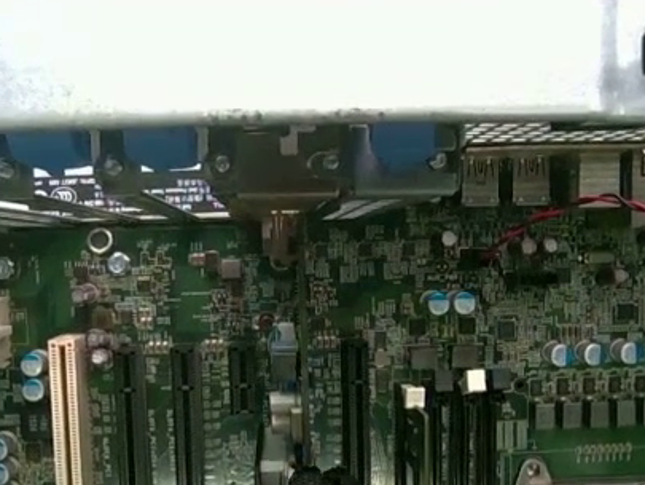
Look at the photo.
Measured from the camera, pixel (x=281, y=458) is 16.7 cm away.
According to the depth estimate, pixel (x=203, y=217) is 21.6 cm from the camera.
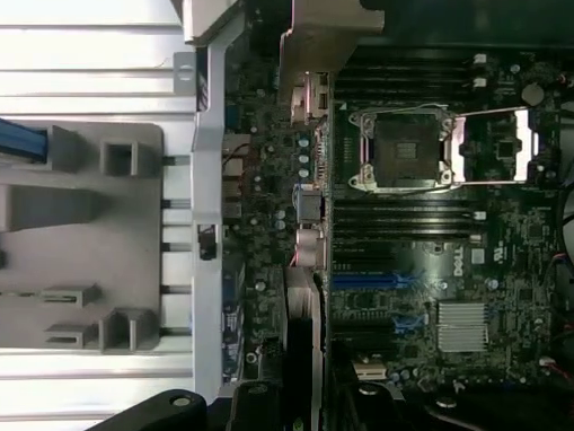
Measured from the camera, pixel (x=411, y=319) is 40.2 cm away.
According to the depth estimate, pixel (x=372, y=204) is 39.7 cm from the camera.
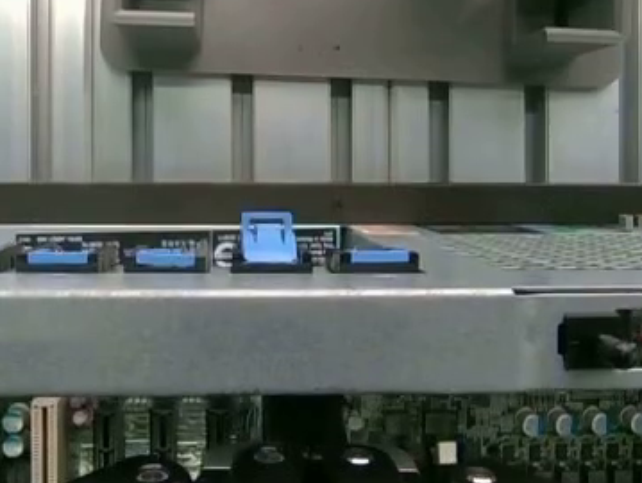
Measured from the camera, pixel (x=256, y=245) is 14.5 cm away.
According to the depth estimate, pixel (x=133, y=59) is 26.6 cm from the camera.
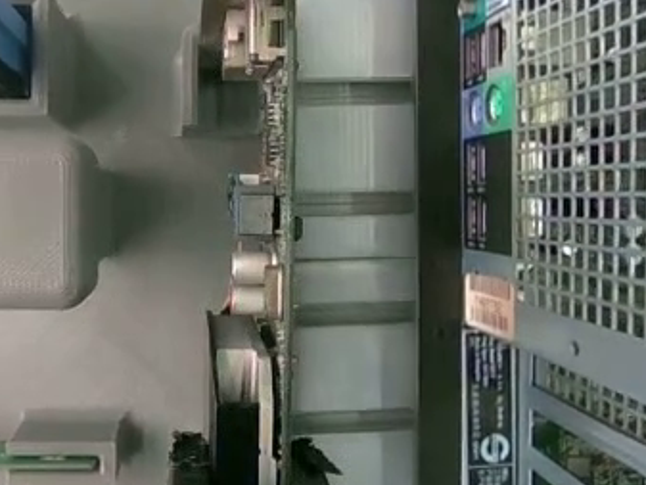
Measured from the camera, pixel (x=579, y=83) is 19.3 cm away.
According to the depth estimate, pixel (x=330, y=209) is 27.8 cm from the camera.
